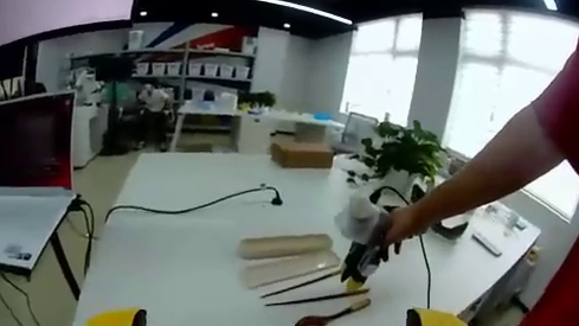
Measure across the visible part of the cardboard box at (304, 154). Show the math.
Physical size: about 32.7 cm
Opposite edges: (271, 154), (333, 154)
Apparent size = 333 - 271 = 62 px
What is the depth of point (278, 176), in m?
1.094
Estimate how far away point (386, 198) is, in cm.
106.3
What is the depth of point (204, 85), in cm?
538.4
